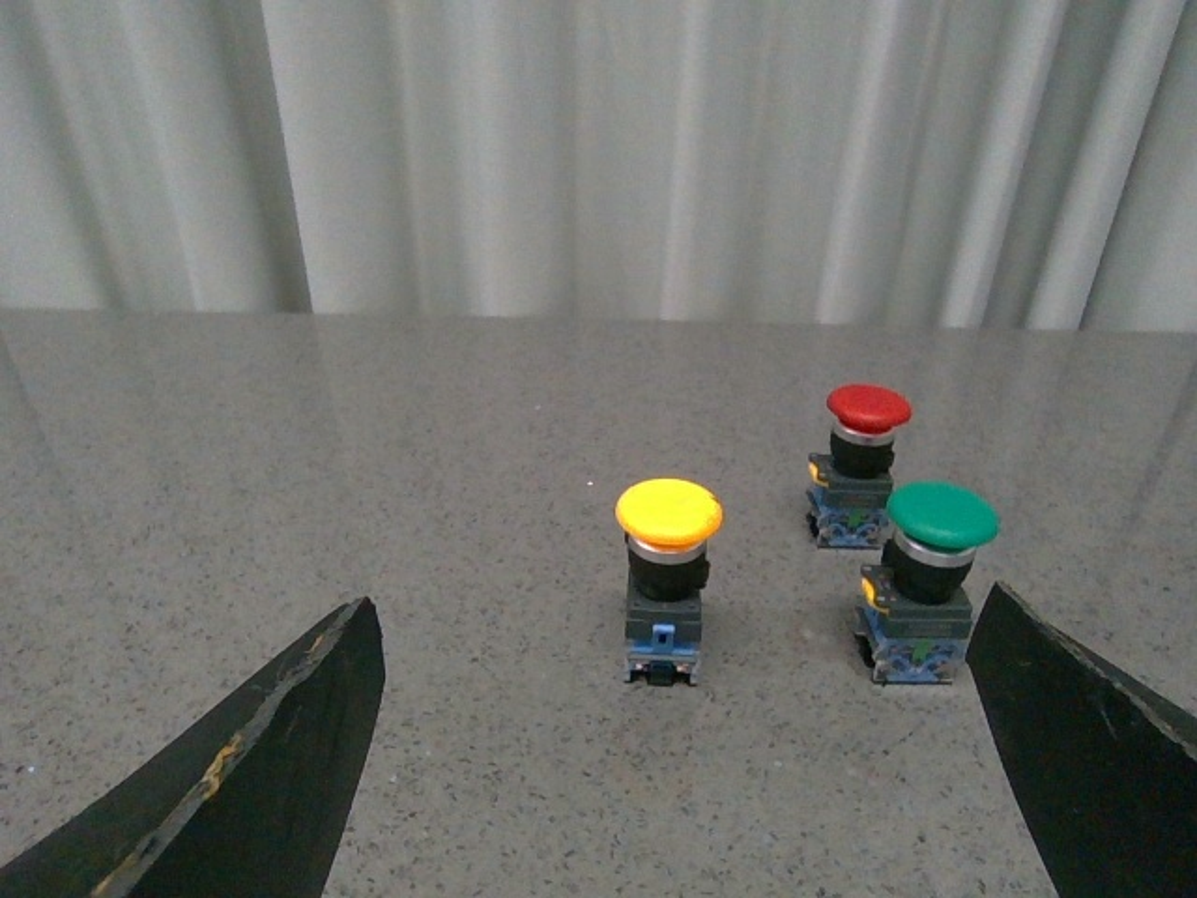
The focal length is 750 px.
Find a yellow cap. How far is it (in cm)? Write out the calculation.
Position in the image: (670, 515)
Edge pixels: (616, 515), (721, 515)
Size in the image = 721 - 616 = 105 px
Physical size: about 3.8 cm
Distance from the camera = focal length * physical size / size in the image = 750 * 3.8 / 105 = 27.1 cm
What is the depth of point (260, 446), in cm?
47.1
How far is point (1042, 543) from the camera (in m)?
0.389
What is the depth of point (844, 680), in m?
0.303
